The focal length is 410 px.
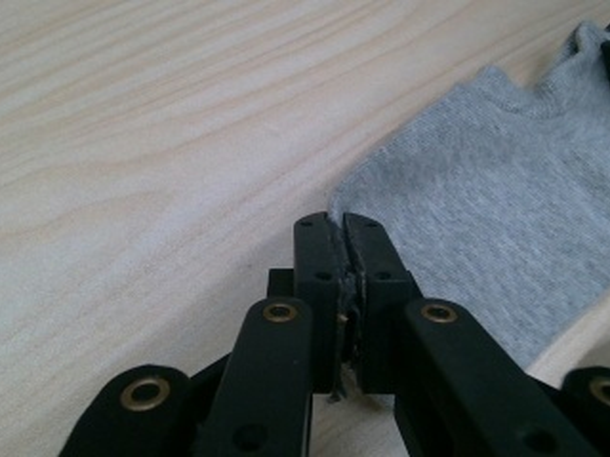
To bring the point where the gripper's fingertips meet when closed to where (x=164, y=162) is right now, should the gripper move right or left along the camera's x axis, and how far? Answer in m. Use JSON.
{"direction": "left", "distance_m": 0.052}

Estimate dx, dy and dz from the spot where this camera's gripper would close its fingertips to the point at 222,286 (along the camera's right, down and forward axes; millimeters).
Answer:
(-32, 9, -1)

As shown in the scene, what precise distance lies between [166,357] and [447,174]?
91mm

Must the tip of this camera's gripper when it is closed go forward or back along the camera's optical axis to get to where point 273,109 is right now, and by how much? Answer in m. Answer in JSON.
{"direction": "forward", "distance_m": 0.027}

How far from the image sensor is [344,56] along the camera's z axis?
0.15 meters

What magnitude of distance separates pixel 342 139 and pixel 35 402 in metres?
0.11

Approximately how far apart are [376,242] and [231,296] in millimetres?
44

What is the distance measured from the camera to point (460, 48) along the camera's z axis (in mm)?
162

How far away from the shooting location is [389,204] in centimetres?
11.2

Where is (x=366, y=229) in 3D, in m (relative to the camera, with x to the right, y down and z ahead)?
(0.014, 0.000, 0.095)

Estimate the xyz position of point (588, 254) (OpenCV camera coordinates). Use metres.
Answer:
(0.075, 0.007, 0.109)

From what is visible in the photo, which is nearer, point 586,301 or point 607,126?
point 586,301

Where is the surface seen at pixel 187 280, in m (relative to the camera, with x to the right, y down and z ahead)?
(-0.032, 0.014, 0.111)

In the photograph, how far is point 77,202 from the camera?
0.12 meters

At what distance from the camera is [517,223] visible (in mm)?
113

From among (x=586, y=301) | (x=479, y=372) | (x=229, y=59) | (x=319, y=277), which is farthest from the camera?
(x=229, y=59)

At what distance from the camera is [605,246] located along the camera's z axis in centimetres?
11.1

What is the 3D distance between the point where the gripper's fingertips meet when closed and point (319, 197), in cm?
1.9

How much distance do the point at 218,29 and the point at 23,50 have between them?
67 millimetres

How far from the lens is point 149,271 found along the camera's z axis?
11.1cm

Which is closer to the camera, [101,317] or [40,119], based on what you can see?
[101,317]

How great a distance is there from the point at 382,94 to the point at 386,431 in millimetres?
109

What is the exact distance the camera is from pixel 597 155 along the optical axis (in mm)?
135

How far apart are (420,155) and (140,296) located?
0.281 ft

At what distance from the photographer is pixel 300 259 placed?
3.30 inches

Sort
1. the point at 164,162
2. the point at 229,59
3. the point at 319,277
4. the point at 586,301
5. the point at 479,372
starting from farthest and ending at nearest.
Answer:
the point at 229,59
the point at 164,162
the point at 586,301
the point at 319,277
the point at 479,372

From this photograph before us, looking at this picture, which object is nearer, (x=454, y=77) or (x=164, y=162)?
(x=164, y=162)
